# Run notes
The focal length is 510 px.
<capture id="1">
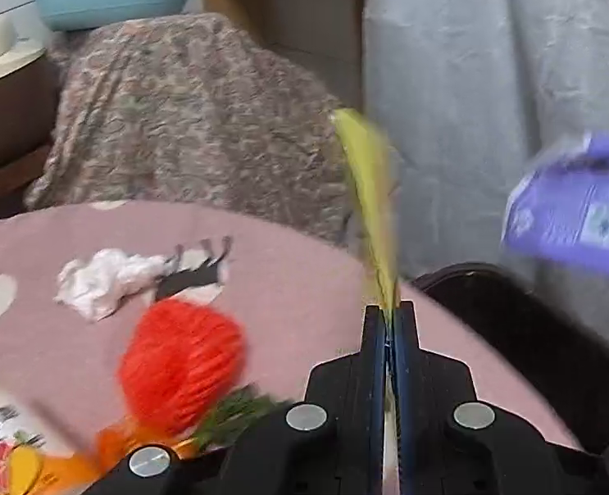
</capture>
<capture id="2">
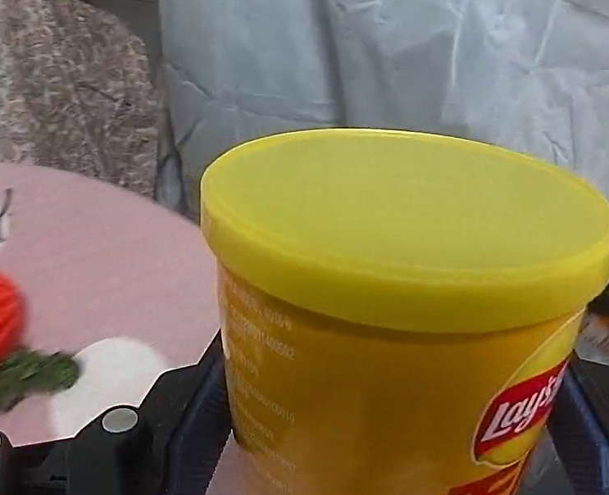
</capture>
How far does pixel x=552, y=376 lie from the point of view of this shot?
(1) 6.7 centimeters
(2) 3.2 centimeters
(1)
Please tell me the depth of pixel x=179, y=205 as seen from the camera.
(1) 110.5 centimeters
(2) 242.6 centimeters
(1)
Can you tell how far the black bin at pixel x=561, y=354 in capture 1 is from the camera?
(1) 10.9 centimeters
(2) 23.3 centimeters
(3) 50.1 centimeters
(3)
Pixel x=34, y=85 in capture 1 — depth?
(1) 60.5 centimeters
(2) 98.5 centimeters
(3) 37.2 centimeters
(1)
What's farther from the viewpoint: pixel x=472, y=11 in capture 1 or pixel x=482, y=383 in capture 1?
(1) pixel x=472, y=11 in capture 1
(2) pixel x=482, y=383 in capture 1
(1)
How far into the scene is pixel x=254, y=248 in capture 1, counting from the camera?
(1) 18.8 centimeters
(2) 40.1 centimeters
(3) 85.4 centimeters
(2)
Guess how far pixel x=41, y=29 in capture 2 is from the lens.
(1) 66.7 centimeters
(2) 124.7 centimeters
(1)
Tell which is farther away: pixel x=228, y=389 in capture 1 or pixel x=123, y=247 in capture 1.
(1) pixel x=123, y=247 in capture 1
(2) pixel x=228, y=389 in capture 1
(1)
